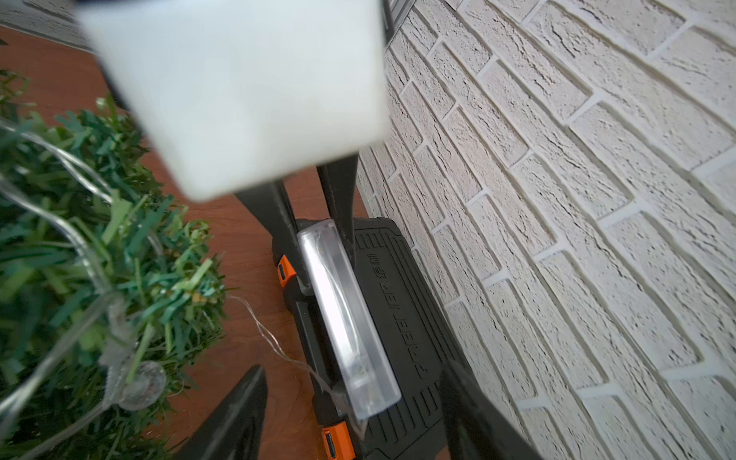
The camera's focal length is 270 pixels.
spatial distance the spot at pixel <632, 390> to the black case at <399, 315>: 29.1 centimetres.
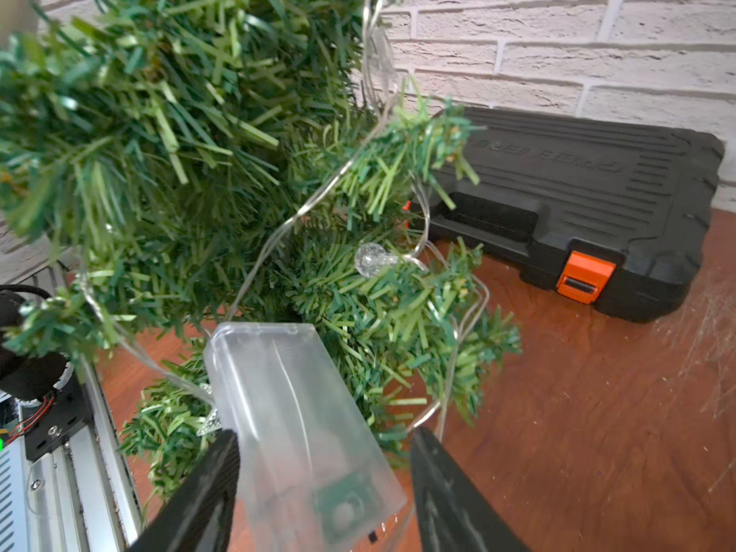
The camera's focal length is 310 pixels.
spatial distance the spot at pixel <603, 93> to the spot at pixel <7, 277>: 102.7 centimetres.
